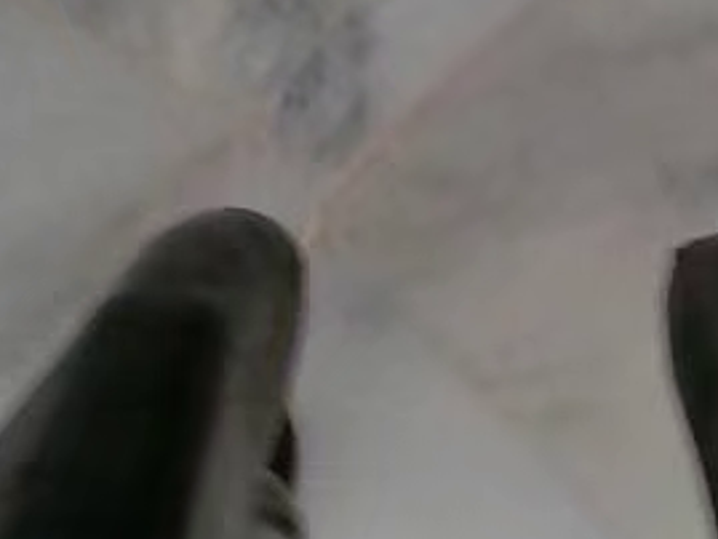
| estimated depth of pixel (356, 502) | 0.653 m |
| pixel (329, 358) depth (from camera) | 0.646 m |
| measured depth of pixel (484, 534) | 0.662 m |
| sensor-to-pixel (17, 321) distance | 0.629 m |
| camera-to-pixel (316, 22) distance | 0.634 m |
| estimated 3D distance, pixel (356, 502) to pixel (313, 214) | 0.173 m |
| camera-to-pixel (164, 148) distance | 0.630 m |
